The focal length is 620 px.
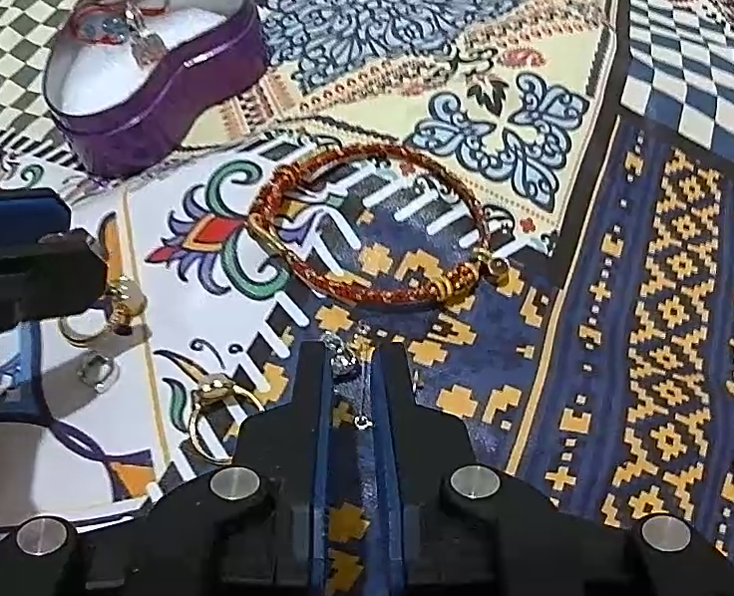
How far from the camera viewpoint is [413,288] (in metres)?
0.170

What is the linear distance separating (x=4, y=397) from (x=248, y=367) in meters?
0.066

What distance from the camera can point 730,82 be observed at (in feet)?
0.723

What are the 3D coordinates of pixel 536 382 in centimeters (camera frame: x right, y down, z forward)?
(4.1, 2.1, 14.6)

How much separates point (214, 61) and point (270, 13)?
59mm

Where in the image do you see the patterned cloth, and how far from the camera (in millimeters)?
[659,301], 174 millimeters

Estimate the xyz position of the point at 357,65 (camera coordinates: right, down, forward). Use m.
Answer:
(-0.004, -0.097, 0.244)

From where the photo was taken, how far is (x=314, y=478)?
0.084m

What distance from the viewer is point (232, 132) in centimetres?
23.6

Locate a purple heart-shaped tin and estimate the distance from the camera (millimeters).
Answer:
(181,122), 236 millimeters

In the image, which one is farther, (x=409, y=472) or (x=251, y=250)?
(x=251, y=250)

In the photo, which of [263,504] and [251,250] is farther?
[251,250]

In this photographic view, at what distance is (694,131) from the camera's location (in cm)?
20.3

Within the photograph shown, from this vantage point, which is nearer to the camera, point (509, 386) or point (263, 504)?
point (263, 504)

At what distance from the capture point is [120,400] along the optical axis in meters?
0.144

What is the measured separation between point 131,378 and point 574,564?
0.385ft

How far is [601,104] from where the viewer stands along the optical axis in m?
0.202

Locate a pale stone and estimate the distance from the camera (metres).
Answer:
(220,401), 0.145 metres

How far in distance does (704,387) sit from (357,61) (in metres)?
0.187

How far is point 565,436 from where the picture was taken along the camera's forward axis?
135 mm
